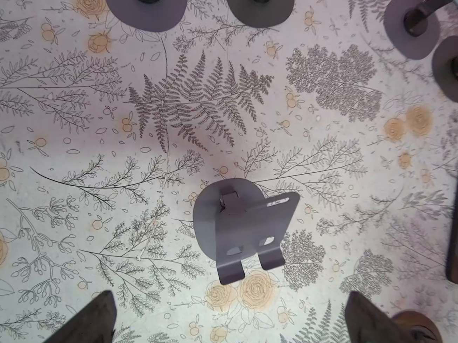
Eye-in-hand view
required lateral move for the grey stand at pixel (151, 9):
Left.
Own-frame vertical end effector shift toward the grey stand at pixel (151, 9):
Up.
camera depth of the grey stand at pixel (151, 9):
9.8 in.
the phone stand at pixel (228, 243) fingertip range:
3.1 in.
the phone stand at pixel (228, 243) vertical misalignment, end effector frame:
Down by 1.4 in.
